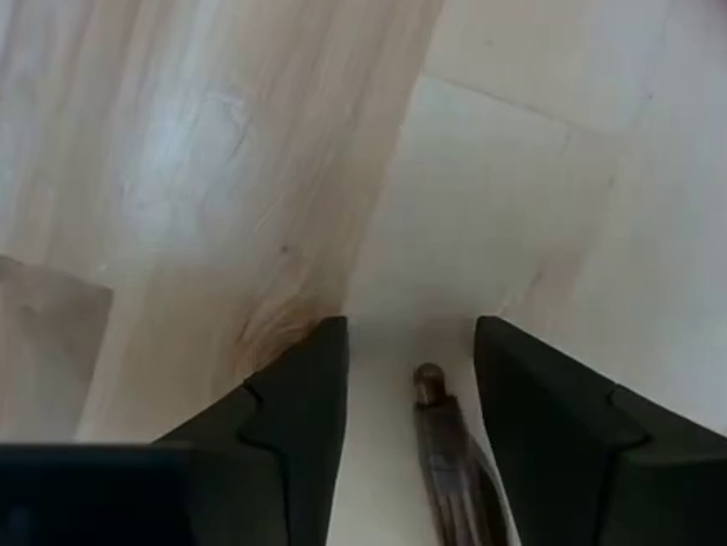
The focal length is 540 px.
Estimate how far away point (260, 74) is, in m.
0.100
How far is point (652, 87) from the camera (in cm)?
10.6
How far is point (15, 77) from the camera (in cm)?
9.7
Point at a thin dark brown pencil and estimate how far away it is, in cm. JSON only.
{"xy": [446, 454], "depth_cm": 10.8}
